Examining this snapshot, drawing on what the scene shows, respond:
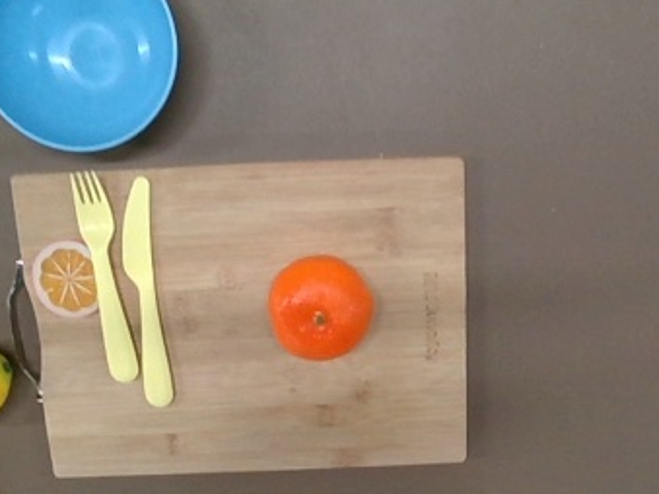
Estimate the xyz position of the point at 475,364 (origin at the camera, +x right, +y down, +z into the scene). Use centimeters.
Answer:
(11.5, 9.3, 58.3)

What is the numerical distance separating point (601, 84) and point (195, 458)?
41.8 cm

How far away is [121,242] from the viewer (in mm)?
562

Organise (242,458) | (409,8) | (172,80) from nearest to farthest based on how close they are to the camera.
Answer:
(172,80) < (409,8) < (242,458)

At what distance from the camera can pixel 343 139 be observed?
0.56 m

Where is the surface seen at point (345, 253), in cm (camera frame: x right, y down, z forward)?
(1.2, 0.6, 56.0)

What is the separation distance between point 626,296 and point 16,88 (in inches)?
18.38

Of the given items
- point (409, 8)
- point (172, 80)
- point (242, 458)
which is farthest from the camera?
point (242, 458)

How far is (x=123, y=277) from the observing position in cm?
56.6

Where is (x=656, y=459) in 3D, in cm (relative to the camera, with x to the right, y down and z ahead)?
(26.7, 17.4, 59.0)

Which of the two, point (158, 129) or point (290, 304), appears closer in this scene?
point (290, 304)

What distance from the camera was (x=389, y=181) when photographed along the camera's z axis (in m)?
0.55

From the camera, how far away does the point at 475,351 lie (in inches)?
22.90

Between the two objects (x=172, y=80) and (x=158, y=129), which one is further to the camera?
(x=158, y=129)

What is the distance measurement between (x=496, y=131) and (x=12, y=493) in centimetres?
48.2

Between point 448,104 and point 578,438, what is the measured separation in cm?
28.4

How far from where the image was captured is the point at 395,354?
56.9cm

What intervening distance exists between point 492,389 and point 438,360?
5.6cm

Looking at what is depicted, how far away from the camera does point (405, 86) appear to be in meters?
0.56

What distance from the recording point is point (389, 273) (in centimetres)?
56.0

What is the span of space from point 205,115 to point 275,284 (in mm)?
136

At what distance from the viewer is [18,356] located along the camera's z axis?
0.59 metres

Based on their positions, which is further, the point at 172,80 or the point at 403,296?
the point at 403,296
